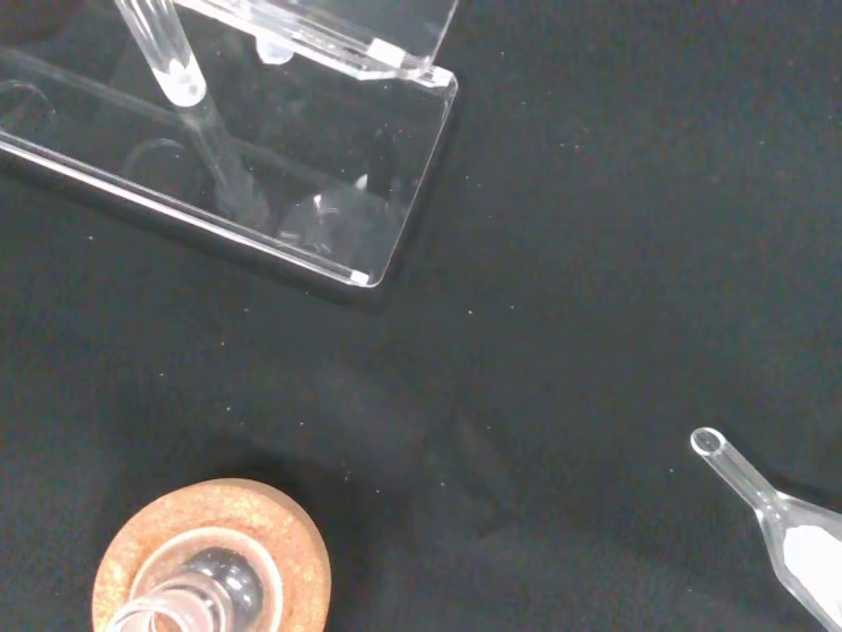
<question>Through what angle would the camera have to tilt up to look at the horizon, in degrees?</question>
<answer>81 deg</answer>
